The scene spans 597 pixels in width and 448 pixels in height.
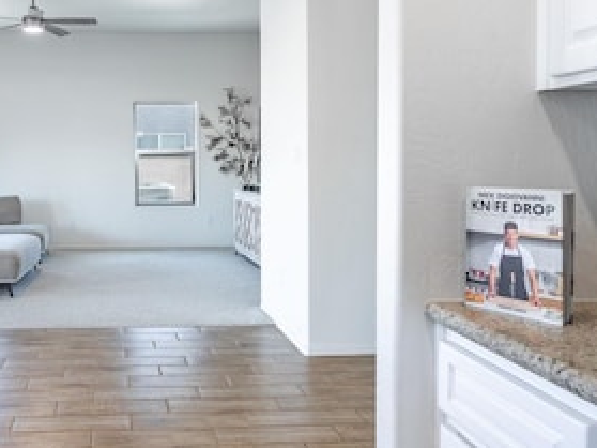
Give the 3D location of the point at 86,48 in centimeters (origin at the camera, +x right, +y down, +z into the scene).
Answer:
(-270, -225, 787)

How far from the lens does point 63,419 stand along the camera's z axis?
2.88m

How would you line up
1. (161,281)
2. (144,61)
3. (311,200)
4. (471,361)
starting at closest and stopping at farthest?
(471,361) < (311,200) < (161,281) < (144,61)

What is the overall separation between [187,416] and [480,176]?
1972mm

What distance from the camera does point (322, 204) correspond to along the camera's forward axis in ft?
13.0

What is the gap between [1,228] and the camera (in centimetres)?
682

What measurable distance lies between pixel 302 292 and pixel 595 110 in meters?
2.61

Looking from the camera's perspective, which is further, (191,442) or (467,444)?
(191,442)

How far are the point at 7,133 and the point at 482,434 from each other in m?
7.65

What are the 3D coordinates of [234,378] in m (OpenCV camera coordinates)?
(-0.36, 0.82, 3.58)

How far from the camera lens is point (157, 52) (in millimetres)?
8153

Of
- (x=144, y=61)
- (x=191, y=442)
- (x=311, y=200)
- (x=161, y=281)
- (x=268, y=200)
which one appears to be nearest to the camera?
(x=191, y=442)

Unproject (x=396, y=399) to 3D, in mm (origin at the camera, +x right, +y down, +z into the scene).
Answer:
(200, 383, 1578)

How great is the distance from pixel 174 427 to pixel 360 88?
7.24ft

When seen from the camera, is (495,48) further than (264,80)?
No

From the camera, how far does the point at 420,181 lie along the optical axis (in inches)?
61.0

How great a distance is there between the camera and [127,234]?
8.25 metres

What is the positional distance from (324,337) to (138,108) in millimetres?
5189

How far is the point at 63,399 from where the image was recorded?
309 centimetres

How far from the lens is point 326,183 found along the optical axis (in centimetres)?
398

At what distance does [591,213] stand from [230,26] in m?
6.88

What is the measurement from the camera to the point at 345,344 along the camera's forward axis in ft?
13.4
